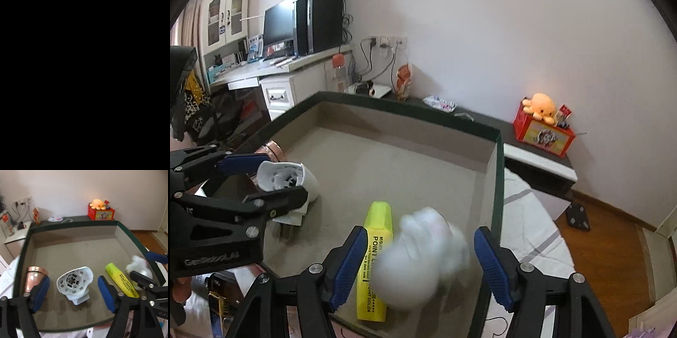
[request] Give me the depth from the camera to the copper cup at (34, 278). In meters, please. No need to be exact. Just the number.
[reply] 0.12
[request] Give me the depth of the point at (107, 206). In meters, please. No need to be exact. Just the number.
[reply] 1.06
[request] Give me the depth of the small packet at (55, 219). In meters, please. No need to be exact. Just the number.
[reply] 0.98
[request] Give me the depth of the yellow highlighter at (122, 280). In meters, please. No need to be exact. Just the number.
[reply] 0.15
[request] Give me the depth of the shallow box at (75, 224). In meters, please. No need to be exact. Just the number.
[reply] 0.23
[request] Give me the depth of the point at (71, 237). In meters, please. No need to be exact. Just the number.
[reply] 0.24
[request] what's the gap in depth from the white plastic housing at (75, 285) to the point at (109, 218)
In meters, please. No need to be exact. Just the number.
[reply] 0.95
